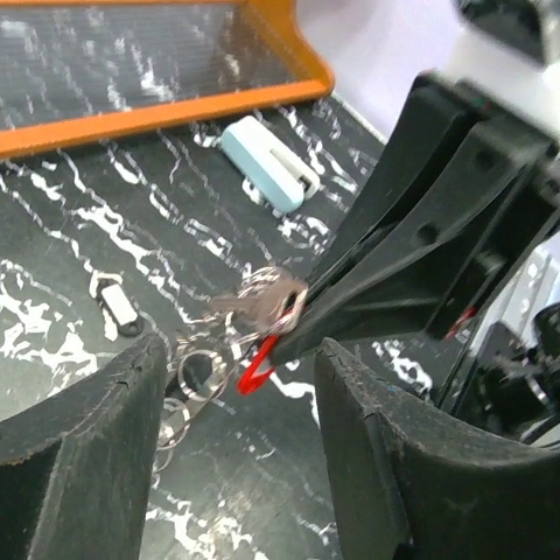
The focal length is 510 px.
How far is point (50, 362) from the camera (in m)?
0.332
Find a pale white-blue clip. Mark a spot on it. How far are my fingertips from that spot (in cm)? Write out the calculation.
Where the fingertips would meet: at (238, 345), depth: about 14.9 cm
Pale white-blue clip: at (281, 175), depth: about 49.0 cm
Forward = object depth - fingertip depth = 49.0 - 14.9 = 34.1 cm
Right of the fingertips: about 3.7 cm
Down from the fingertips: about -12.4 cm
Total distance = sqrt(forward^2 + right^2 + down^2) = sqrt(34.1^2 + 3.7^2 + (-12.4)^2) = 36.5 cm
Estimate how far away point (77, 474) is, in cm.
7.3
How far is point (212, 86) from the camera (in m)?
0.556
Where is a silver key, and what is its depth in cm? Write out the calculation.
Position in the image: (267, 306)
Opposite edges: (257, 291), (270, 332)
Span in the image = sqrt((270 - 257)^2 + (332 - 291)^2) = 43 px
Physical span: about 1.8 cm
Distance = focal length * physical span / span in the image = 510 * 1.8 / 43 = 21.3 cm
